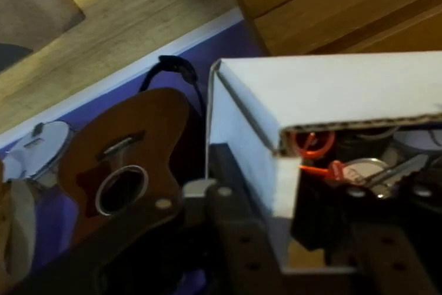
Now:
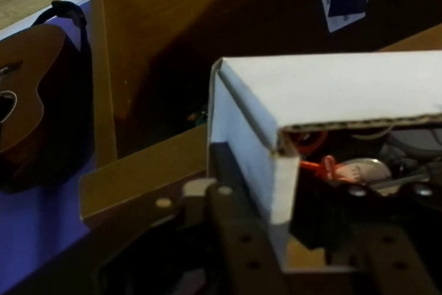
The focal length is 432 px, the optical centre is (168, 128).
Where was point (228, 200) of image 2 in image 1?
on the gripper
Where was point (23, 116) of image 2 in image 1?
hidden
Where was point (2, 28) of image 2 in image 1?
[102, 78]
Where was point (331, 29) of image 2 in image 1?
out of view
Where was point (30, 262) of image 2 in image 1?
out of view
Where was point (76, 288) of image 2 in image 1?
on the gripper
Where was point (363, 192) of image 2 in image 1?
on the gripper
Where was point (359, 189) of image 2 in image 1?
on the gripper
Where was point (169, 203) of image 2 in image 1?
on the gripper
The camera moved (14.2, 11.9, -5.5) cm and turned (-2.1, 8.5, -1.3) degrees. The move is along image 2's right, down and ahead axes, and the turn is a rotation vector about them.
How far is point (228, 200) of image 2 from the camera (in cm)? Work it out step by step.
Same point in image 1: it moves with the camera, so can't triangulate
Depth by eye: about 12.3 cm
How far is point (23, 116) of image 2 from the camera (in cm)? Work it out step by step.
Same point in image 1: hidden, so can't triangulate
Depth by eye: about 83.8 cm
